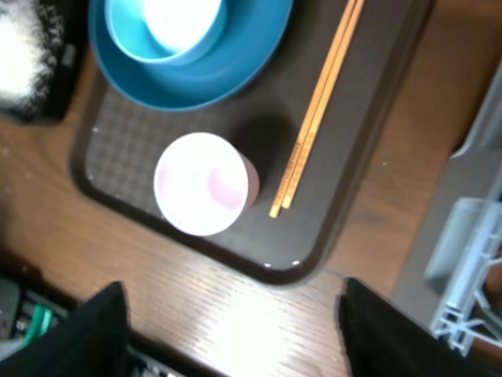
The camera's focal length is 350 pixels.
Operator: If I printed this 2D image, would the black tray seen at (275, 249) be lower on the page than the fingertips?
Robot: No.
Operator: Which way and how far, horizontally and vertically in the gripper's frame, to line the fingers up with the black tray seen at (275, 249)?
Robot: The sideways and vertical offset from the gripper's axis to the black tray seen at (275, 249) is 44 mm to the right and 124 mm down.
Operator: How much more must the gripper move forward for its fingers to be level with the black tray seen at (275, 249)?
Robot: The approach depth from the fingertips to the black tray seen at (275, 249) is about 202 mm.
